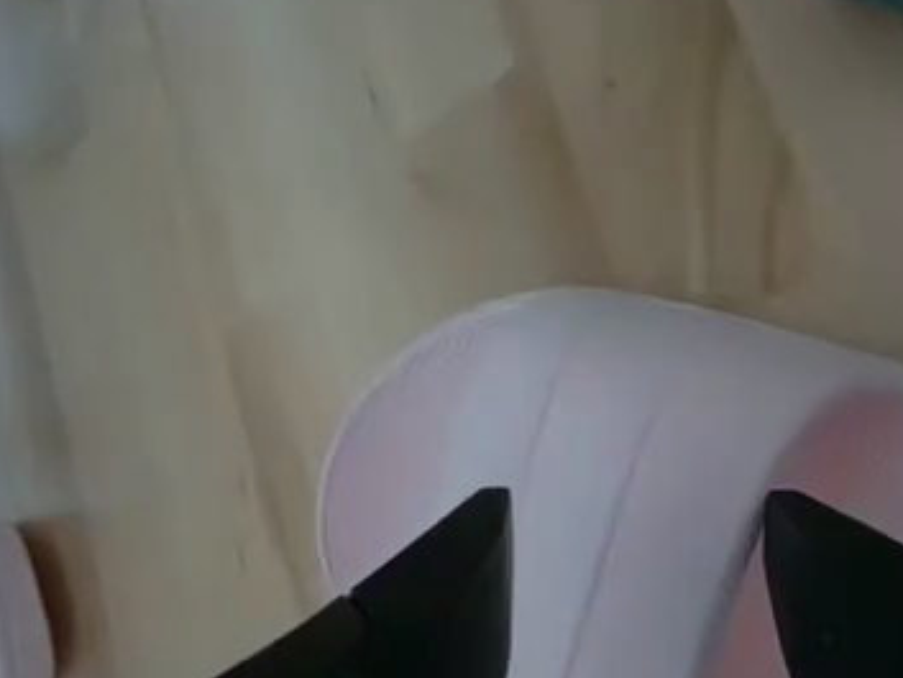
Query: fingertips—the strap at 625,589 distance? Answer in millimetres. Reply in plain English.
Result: Distance from the claw tips to the strap at 625,589 is estimated at 30 mm.
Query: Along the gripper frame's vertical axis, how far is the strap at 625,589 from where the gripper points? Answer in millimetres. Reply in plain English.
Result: In the gripper frame, the vertical correction needed to align with the strap at 625,589 is 22 mm down.
